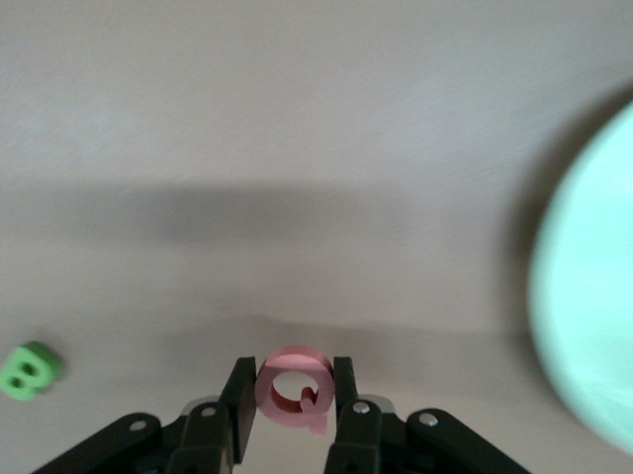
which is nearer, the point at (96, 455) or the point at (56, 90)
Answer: point at (96, 455)
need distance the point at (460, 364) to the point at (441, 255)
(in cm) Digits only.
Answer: 6.1
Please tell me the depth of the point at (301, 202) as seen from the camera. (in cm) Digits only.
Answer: 19.2
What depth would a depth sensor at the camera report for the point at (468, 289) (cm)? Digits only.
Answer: 19.5
